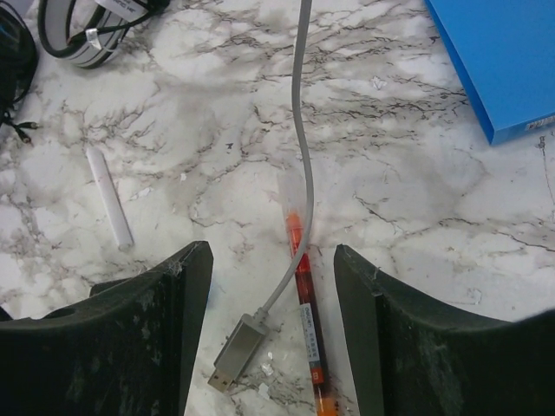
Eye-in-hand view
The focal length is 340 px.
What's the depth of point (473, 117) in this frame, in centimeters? The depth is 18.9 cm.
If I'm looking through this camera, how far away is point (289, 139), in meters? About 0.239 m from the camera.
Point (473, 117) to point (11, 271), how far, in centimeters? 42.3 cm or so.
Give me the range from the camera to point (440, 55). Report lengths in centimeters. Roughly 20.9 cm from the viewpoint.
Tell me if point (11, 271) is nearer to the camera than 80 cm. Yes.
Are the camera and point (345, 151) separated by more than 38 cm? No.
